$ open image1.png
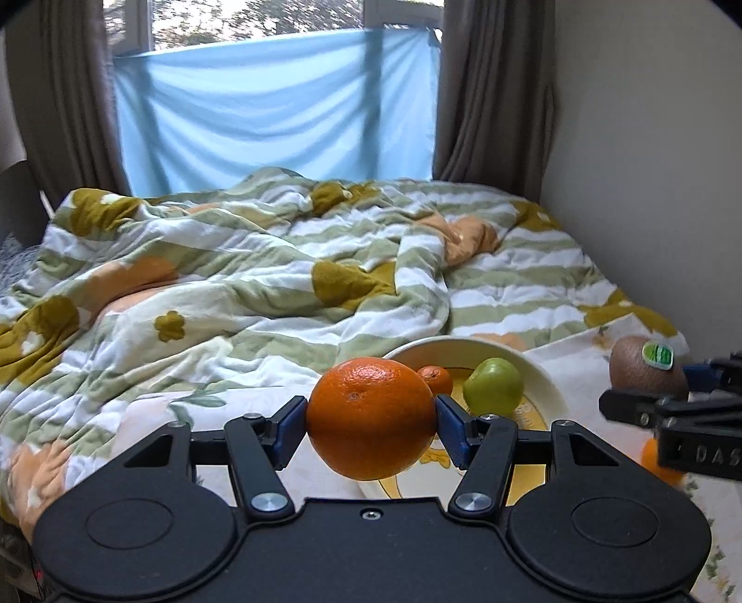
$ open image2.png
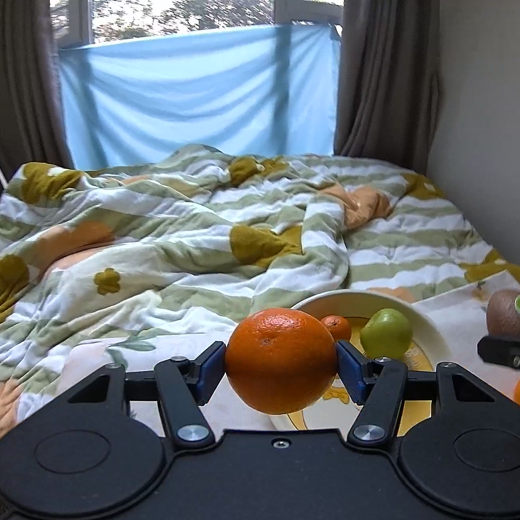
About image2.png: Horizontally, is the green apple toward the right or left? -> right
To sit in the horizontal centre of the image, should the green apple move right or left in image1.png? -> left
